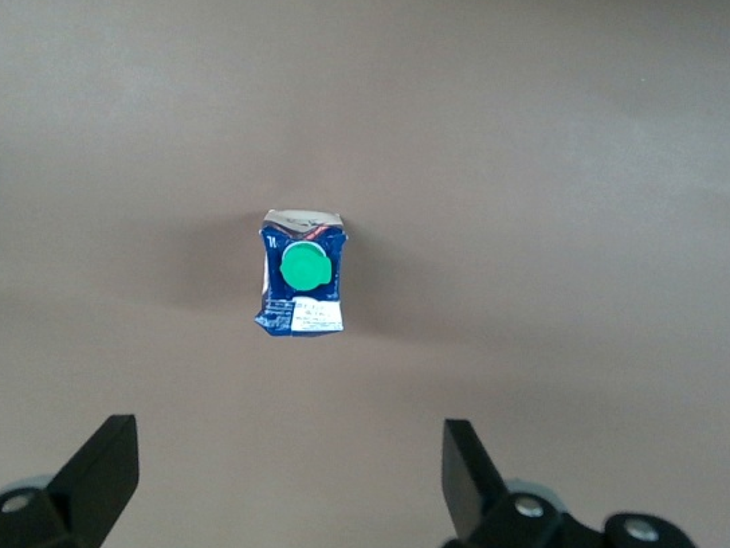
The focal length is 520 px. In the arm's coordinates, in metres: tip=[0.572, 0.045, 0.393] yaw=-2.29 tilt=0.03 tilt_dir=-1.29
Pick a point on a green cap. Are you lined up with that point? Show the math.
Green cap: pixel (306, 266)
Going straight down, the gripper lands at: (307, 303)
Error right in the image: about 0.000 m
Error up in the image: about 0.025 m
Image right, in the arm's axes = (cos(yaw), sin(yaw)) = (cos(-2.29), sin(-2.29)) = (-0.659, -0.752)
Image up, in the arm's axes = (-sin(yaw), cos(yaw)) = (0.752, -0.659)
Move = error right * image right + error up * image up = 0.000 * (-0.659, -0.752) + 0.025 * (0.752, -0.659) = (0.019, -0.016) m
New position = tip + move = (0.572, 0.045) + (0.019, -0.016) = (0.591, 0.029) m
Distance to move = sqrt(0.019^2 + (-0.016)^2) = 0.025 m
Lined up (within 0.02 m)? 0.025 >= 0.02, so no
